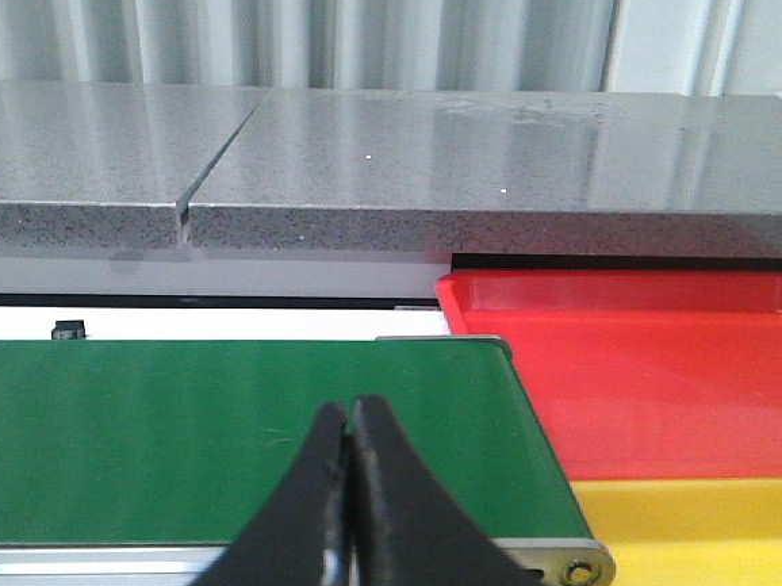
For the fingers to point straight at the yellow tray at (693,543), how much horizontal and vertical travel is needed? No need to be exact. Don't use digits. Seventeen centimetres to the right, then seventeen centimetres down
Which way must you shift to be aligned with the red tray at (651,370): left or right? Right
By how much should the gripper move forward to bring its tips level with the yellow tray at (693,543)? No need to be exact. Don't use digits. Sixteen centimetres
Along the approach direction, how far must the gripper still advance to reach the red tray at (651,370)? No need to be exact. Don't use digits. Thirty-two centimetres
